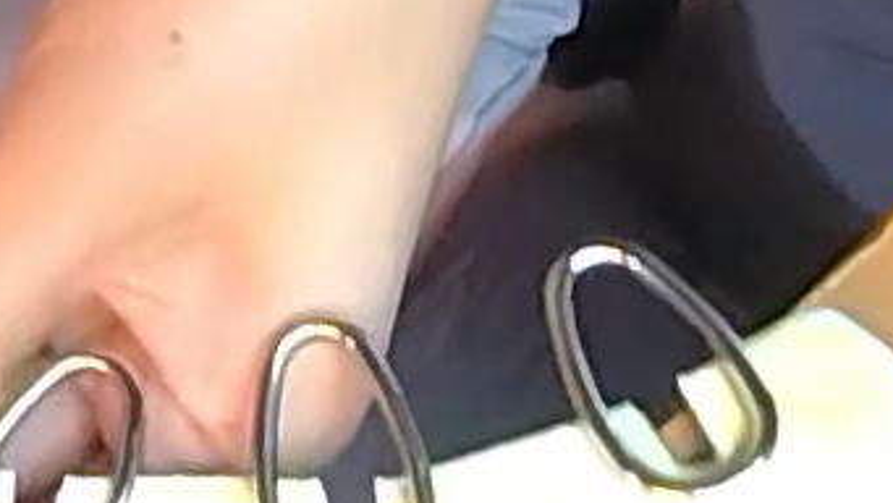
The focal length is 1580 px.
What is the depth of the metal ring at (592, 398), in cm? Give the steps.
Opposite edges: (582, 246), (718, 485)
Physical span ~ 3.1 cm
Span in the image = sqrt((718 - 582)**2 + (485 - 246)**2) = 275 px
Depth = focal length * physical span / span in the image = 1580 * 3.1 / 275 = 17.8 cm
